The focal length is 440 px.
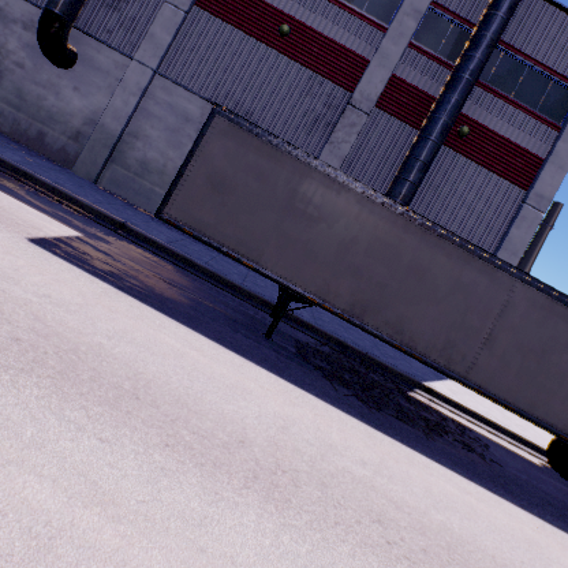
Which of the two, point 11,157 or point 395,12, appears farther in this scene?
point 395,12

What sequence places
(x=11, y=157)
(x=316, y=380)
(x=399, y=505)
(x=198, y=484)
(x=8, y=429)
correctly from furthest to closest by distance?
(x=11, y=157), (x=316, y=380), (x=399, y=505), (x=198, y=484), (x=8, y=429)

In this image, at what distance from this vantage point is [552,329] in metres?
9.73

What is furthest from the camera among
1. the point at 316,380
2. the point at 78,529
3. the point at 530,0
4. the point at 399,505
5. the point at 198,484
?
the point at 530,0

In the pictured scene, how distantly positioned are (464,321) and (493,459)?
10.9 ft

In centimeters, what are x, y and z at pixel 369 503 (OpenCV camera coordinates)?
(103, 256, 561)

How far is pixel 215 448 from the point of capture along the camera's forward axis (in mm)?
4939

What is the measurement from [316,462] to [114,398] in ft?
8.63

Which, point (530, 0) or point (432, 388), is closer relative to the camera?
point (432, 388)

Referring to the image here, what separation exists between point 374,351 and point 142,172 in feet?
35.4

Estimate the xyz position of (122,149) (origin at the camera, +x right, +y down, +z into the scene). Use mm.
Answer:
(-6228, -5252, 16455)

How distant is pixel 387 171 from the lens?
54.8ft

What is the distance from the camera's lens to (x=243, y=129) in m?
9.25

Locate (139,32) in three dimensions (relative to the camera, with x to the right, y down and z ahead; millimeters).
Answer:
(-5540, -9724, 15780)

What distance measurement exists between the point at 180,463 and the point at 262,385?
2.94 metres

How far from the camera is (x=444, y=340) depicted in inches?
386

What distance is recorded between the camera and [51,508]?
3236 millimetres

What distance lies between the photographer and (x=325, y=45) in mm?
15934

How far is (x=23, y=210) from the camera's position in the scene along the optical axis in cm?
937

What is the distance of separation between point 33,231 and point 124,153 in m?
9.11

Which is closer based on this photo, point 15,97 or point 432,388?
point 432,388

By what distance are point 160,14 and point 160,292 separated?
1243 cm

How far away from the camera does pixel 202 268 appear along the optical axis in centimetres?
1251
